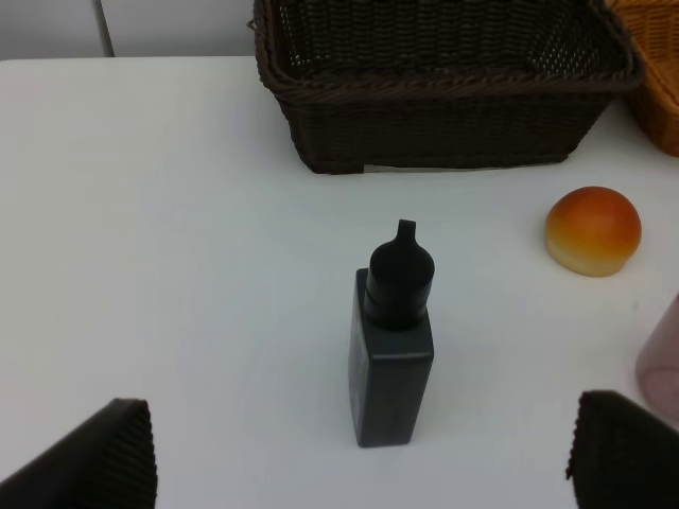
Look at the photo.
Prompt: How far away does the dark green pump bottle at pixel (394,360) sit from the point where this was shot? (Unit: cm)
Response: Around 29.3cm

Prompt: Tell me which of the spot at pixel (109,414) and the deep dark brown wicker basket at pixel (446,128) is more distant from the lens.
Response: The deep dark brown wicker basket at pixel (446,128)

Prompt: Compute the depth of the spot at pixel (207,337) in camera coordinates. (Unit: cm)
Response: Around 42.9cm

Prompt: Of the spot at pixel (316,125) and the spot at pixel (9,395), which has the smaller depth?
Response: The spot at pixel (9,395)

